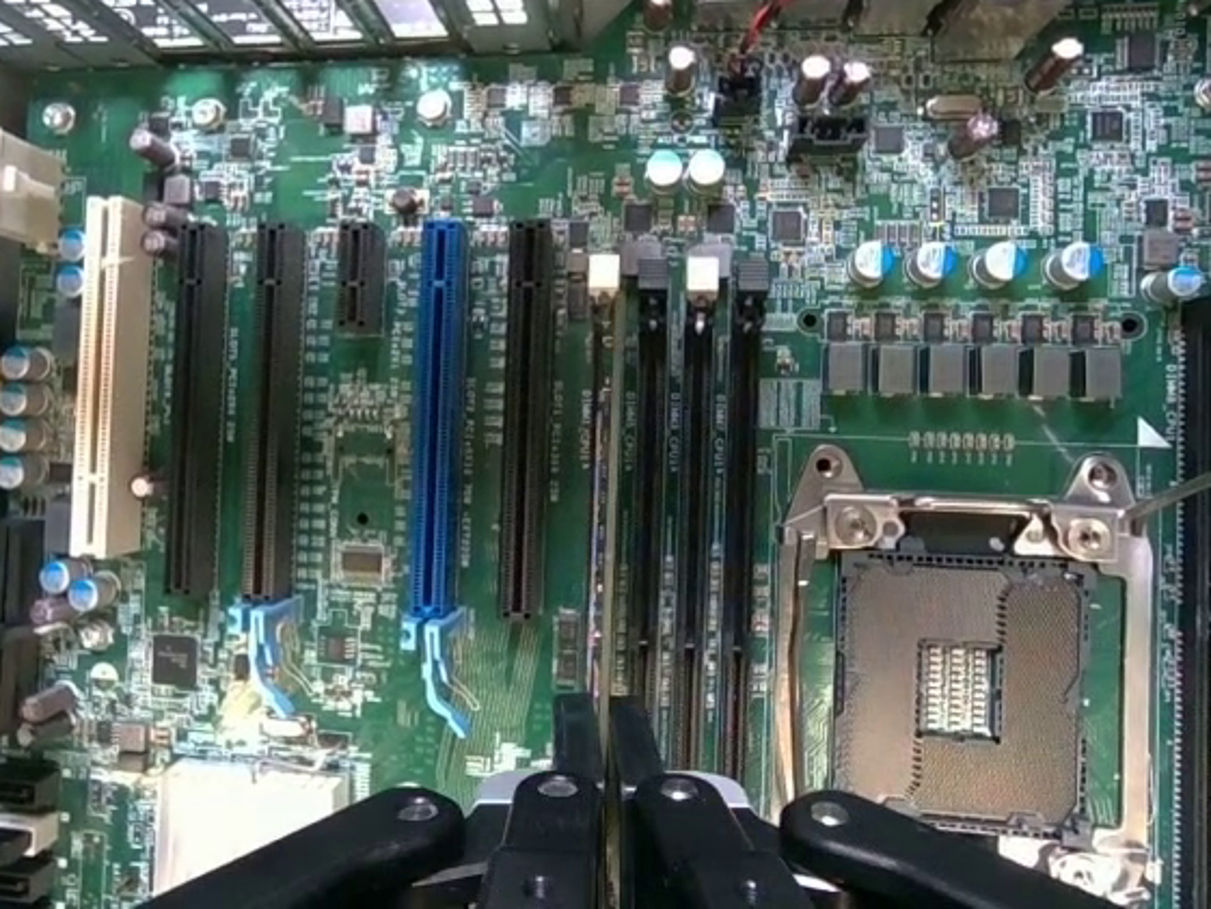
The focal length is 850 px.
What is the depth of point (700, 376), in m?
0.191
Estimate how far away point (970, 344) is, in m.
0.184
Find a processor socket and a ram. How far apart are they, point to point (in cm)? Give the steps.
Processor socket: at (955, 661), depth ≈ 18.3 cm
Ram: at (603, 523), depth ≈ 19.4 cm
Gap in the image plane ≈ 8.1 cm
Depth gap = 19.4 - 18.3 = 1.1 cm
Total distance = sqrt(gap in the image plane^2 + depth gap^2) = sqrt(8.1^2 + 1.1^2) = 8.2 cm
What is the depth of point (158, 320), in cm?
21.3
